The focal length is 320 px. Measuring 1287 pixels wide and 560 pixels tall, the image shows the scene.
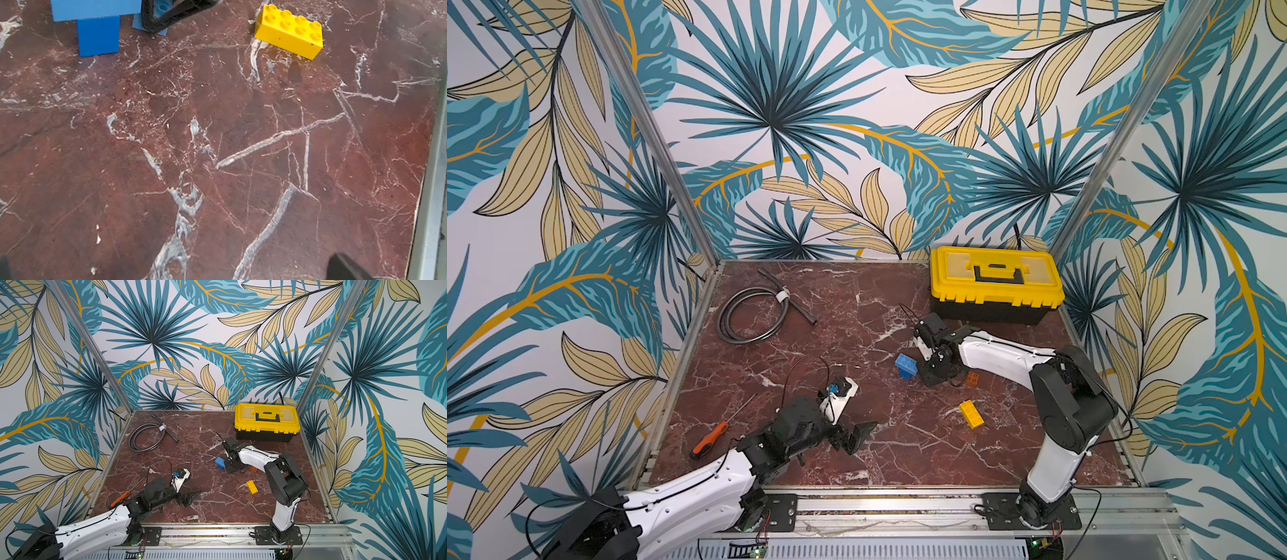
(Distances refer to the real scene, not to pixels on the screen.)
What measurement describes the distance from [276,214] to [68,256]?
138mm

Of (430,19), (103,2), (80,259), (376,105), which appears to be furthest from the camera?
(430,19)

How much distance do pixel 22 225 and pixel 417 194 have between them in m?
0.298

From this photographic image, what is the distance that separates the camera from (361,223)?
271 millimetres

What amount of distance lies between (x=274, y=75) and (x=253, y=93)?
37 millimetres

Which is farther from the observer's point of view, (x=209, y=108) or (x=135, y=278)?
(x=209, y=108)

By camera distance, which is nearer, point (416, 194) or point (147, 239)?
point (147, 239)

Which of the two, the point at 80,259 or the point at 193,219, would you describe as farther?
the point at 193,219

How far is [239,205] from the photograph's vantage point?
238 mm

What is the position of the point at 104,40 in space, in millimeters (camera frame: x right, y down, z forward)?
(-95, -74, 240)

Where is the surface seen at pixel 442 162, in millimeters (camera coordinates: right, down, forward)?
(191, 15, 338)

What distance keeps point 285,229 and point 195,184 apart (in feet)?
0.218

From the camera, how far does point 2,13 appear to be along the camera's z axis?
0.231 meters

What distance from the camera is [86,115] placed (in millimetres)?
222

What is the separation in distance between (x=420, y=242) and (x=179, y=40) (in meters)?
0.239

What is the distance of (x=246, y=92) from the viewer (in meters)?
0.291

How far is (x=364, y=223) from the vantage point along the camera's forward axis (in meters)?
0.271

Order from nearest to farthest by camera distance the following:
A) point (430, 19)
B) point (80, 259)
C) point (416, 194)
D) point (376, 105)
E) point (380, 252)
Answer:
point (80, 259) → point (380, 252) → point (416, 194) → point (376, 105) → point (430, 19)

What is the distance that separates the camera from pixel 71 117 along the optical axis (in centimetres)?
21.7

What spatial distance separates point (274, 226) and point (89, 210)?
0.123m

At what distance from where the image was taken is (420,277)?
0.880 feet

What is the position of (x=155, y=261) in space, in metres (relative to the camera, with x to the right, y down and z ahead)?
(-0.042, 0.065, 0.199)

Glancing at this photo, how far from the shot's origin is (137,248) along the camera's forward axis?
0.198m
